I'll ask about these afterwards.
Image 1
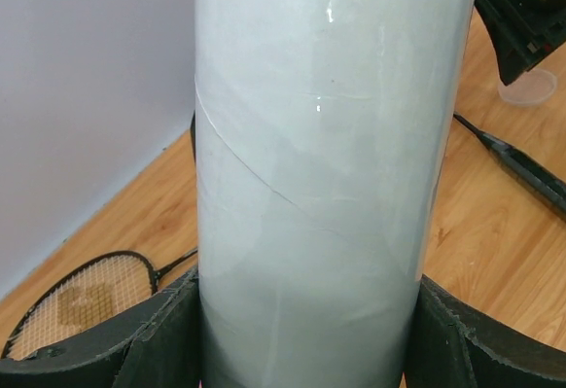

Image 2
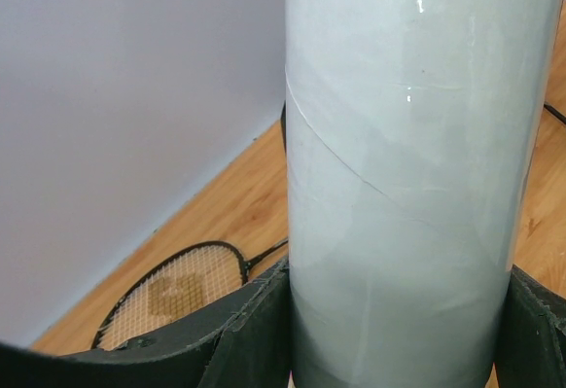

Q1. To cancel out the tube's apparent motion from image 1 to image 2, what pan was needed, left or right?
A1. Right.

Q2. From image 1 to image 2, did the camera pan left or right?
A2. Left.

